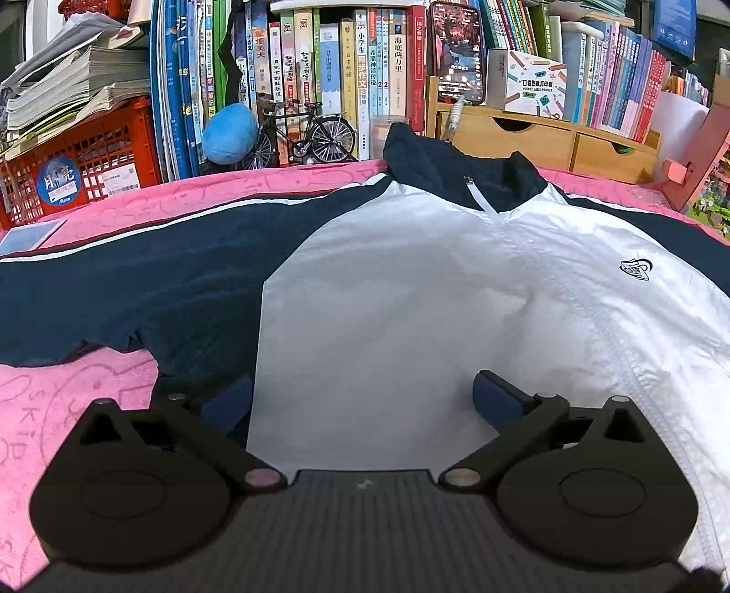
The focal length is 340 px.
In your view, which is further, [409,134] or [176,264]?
[409,134]

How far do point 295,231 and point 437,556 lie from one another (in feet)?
0.823

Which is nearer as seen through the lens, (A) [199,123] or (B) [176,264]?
(B) [176,264]

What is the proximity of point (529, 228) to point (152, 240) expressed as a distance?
13.65 inches

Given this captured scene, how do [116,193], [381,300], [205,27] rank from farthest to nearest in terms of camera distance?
[116,193]
[205,27]
[381,300]

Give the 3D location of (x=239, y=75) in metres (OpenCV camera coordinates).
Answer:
(-0.156, -0.276, 0.343)

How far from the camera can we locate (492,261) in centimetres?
23.5

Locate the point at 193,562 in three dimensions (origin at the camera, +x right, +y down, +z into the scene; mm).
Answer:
(-26, 41, 35)

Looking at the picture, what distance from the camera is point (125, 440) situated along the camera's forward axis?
0.060 meters

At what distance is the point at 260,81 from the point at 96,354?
373 mm

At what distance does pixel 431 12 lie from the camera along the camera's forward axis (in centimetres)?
34.4

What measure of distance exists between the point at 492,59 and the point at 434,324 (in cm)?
42.3

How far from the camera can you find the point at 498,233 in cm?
27.3

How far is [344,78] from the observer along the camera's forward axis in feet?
1.301

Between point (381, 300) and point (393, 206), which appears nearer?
point (381, 300)

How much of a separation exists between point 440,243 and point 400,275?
5.5cm

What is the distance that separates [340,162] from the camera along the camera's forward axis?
447mm

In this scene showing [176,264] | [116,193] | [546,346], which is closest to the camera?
[546,346]

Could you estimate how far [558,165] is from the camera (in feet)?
1.466

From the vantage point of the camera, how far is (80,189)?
34.3 cm

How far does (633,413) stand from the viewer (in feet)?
0.225

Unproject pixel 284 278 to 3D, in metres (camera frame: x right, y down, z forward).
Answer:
(-0.051, -0.011, 0.218)

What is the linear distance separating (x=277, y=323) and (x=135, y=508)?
0.146 m
